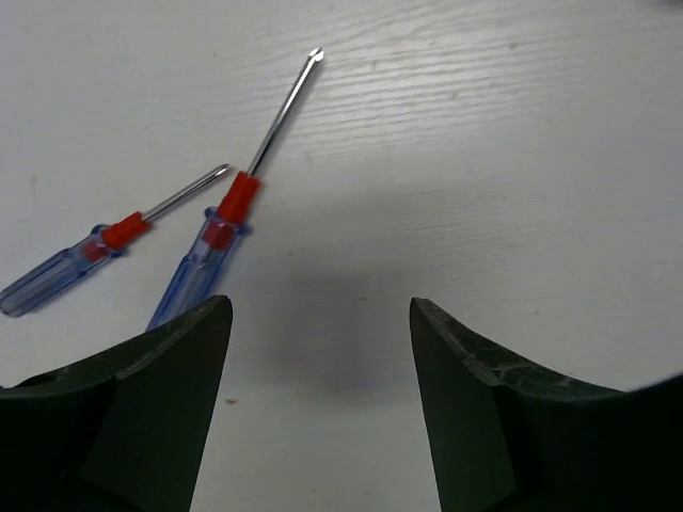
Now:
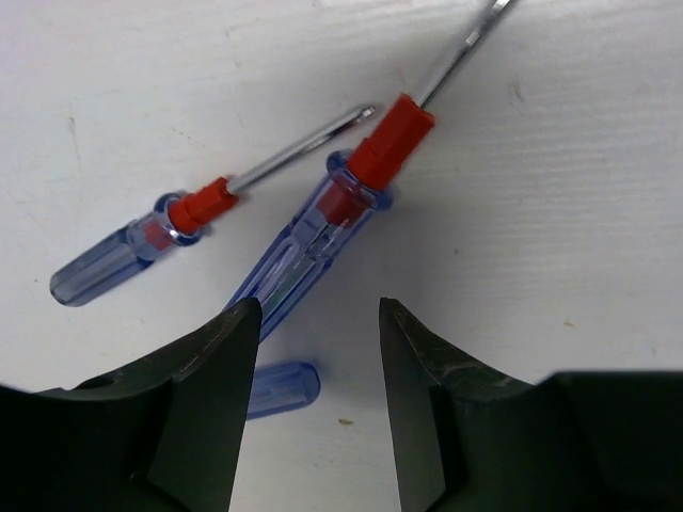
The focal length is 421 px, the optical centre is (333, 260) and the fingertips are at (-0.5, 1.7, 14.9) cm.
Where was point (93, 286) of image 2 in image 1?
[36, 295]
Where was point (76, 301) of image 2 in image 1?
[19, 309]
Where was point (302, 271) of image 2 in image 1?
[198, 283]
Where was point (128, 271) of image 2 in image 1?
[67, 279]
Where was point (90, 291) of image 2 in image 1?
[32, 299]
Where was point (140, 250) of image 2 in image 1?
[77, 263]
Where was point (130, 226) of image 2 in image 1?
[71, 247]
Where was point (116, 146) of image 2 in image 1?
[65, 196]
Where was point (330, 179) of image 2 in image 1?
[208, 221]
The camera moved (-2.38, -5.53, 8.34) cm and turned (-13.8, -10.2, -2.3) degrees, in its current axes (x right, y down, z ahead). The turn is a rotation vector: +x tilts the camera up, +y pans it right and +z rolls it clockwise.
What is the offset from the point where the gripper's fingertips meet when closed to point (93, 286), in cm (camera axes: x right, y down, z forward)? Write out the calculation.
In image 1: (36, 295)
Lens distortion: small
Corrected for the turn = (36, 295) rotated by (13.8, 10.2, 2.3) degrees = (135, 185)
Parallax in y = 185 - 286 = -101 px
Pixels from centre = 185 - 260 = -75 px
Depth = (focal length * move down - pixels from centre * move ahead) / parallax = (421 * (-5.53) - (-75) * 8.34) / (-101) = (-2328.13 - (-625.5)) / (-101) = -1702.63 / (-101) = 16.9 cm
Right of the camera = (x - centre x) * depth / focal length = (93 - 333) * 16.9 / 421 = -9.6 cm
Down from the camera = (y - centre y) * depth / focal length = (286 - 260) * 16.9 / 421 = 1.0 cm
Offset = (right, down, depth) - fingertips = (-9.6, 1.0, 16.9) - (-0.5, 1.7, 14.9) = (-9.1, -0.7, 2.0) cm
Between the fingers? no
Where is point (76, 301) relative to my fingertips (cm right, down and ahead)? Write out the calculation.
In image 1: (19, 309)
Lens distortion: small
Corrected for the turn = (19, 309) rotated by (13.8, 10.2, 2.3) degrees = (122, 197)
Parallax in y = 197 - 301 = -104 px
Pixels from centre = 197 - 260 = -63 px
Depth = (focal length * move down - pixels from centre * move ahead) / parallax = (421 * (-5.53) - (-63) * 8.34) / (-104) = (-2328.13 - (-525.42)) / (-104) = -1802.71 / (-104) = 17.3 cm
Right of the camera = (x - centre x) * depth / focal length = (76 - 333) * 17.3 / 421 = -10.6 cm
Down from the camera = (y - centre y) * depth / focal length = (301 - 260) * 17.3 / 421 = 1.7 cm
Offset = (right, down, depth) - fingertips = (-10.6, 1.7, 17.3) - (-0.5, 1.7, 14.9) = (-10.1, 0.0, 2.4) cm
Between the fingers? no
